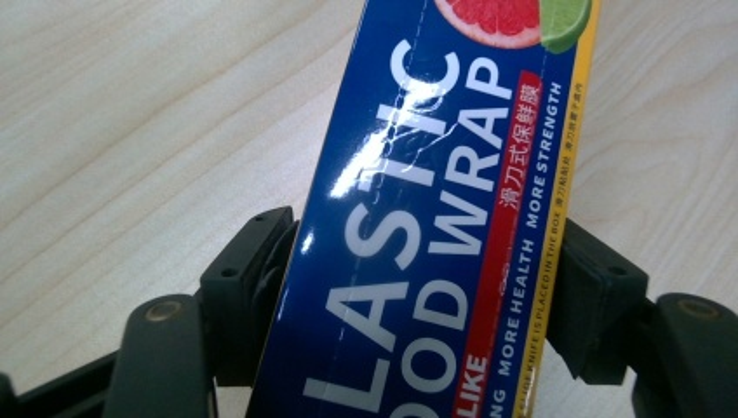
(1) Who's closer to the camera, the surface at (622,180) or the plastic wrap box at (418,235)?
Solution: plastic wrap box at (418,235)
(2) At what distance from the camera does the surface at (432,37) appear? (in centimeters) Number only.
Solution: 6.9
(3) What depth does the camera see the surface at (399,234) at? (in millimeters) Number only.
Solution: 62
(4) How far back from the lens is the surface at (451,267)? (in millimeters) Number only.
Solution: 62
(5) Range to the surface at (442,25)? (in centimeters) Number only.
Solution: 7.0
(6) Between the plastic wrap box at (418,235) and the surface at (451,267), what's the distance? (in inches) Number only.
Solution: 0.3
